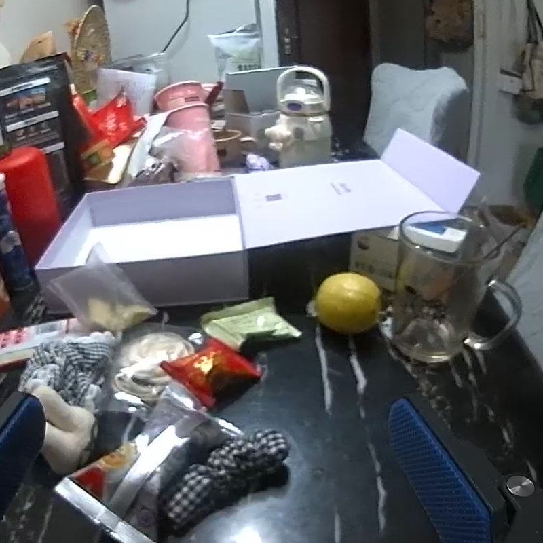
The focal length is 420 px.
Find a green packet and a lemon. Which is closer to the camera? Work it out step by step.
Green packet: at (254, 318), depth ≈ 38.6 cm
Lemon: at (348, 300), depth ≈ 34.5 cm
Depths: 34.5 < 38.6
Answer: lemon
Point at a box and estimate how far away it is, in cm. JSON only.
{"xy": [182, 239], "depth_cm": 56.3}
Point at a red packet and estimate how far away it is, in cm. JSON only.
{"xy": [216, 364], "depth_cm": 31.2}
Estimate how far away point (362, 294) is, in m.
0.34
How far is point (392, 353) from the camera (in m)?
0.34
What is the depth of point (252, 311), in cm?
40.3
